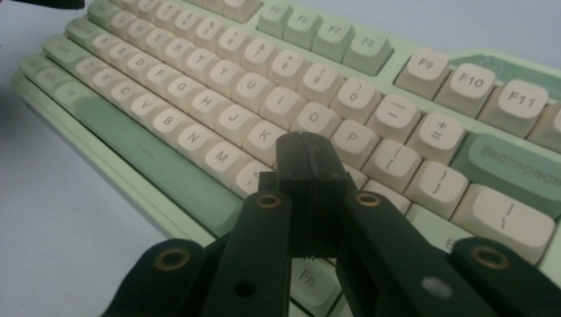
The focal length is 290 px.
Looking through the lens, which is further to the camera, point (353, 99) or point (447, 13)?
point (447, 13)

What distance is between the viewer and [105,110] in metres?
0.15

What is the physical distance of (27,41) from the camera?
0.24m

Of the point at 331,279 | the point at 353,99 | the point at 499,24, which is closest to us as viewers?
the point at 331,279

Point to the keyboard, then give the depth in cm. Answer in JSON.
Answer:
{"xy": [199, 112], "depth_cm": 14.2}

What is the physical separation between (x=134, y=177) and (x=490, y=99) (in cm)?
16.1

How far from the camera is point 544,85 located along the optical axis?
119 mm

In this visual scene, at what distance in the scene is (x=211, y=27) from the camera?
163 millimetres

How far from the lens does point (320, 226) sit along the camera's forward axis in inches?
3.20

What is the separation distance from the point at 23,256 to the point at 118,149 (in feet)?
0.26

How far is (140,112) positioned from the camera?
14.7 cm

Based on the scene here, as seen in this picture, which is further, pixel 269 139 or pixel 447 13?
pixel 447 13

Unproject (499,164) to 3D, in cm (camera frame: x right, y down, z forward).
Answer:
(7.9, 0.2, 10.3)

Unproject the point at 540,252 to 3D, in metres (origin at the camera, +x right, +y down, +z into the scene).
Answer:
(0.084, 0.030, 0.092)

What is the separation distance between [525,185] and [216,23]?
0.16m

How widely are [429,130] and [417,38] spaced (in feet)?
0.34

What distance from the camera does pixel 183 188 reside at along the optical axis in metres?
0.12

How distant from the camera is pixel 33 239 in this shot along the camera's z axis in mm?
156
